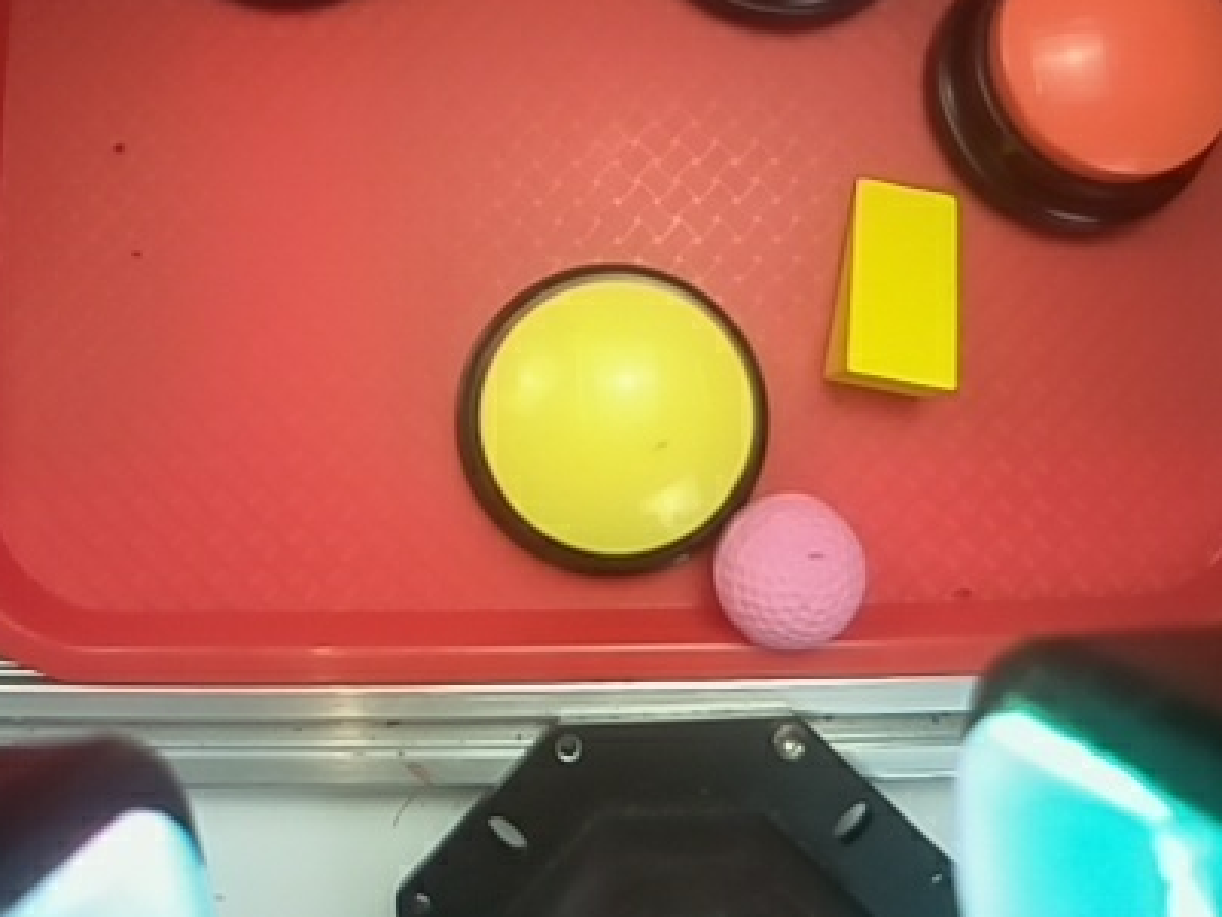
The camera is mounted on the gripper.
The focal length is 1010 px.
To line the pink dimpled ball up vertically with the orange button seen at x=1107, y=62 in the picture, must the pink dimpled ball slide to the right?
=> yes
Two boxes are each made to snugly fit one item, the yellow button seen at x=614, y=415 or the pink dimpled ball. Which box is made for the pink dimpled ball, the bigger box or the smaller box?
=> the smaller box
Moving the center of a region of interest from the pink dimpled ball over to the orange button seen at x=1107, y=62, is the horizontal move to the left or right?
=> right
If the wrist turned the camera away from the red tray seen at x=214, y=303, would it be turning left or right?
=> right
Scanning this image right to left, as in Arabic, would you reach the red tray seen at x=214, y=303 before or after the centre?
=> after
